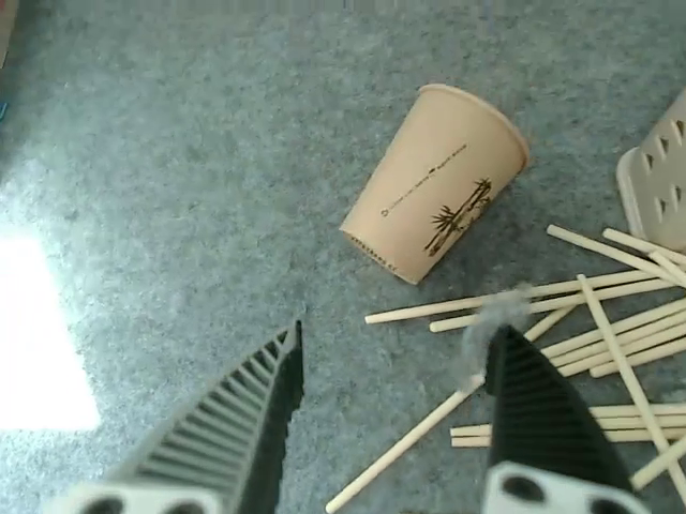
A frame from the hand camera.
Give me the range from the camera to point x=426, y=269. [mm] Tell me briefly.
Somewhere near 257 millimeters.

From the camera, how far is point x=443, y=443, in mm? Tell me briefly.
It's roughly 261 millimeters from the lens.

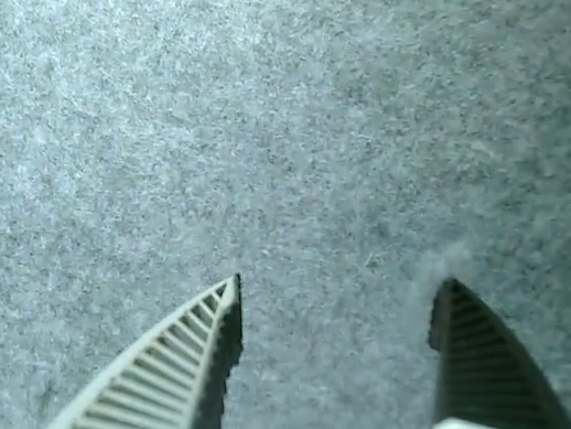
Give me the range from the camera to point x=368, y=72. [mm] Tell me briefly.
Somewhere near 176 millimeters.

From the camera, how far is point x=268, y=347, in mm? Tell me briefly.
It's roughly 188 millimeters from the lens.

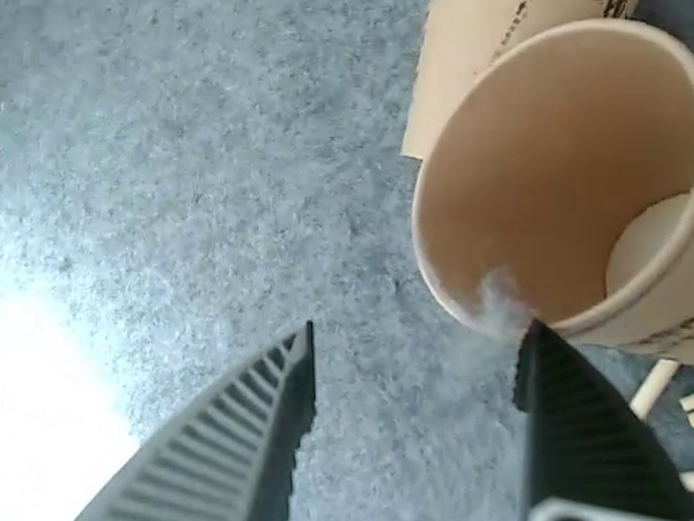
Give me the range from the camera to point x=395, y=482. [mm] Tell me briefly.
Somewhere near 239 millimeters.

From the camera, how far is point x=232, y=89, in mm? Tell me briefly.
It's roughly 291 millimeters from the lens.

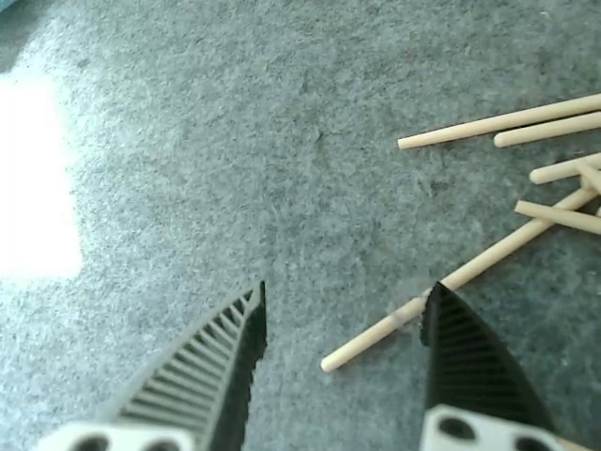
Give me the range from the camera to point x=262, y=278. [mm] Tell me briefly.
Somewhere near 190 millimeters.

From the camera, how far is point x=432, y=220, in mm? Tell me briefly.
It's roughly 173 millimeters from the lens.

